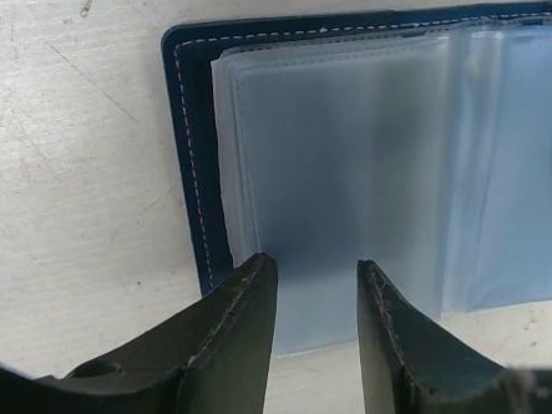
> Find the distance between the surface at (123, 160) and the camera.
146 millimetres.
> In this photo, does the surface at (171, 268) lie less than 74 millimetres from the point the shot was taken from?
Nope.
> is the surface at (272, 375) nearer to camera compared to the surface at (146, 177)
Nope.
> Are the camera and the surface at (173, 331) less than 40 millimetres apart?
Nope.
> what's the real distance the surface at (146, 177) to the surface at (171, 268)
31 millimetres.
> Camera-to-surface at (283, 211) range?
152 millimetres.
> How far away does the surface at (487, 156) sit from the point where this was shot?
155 millimetres.
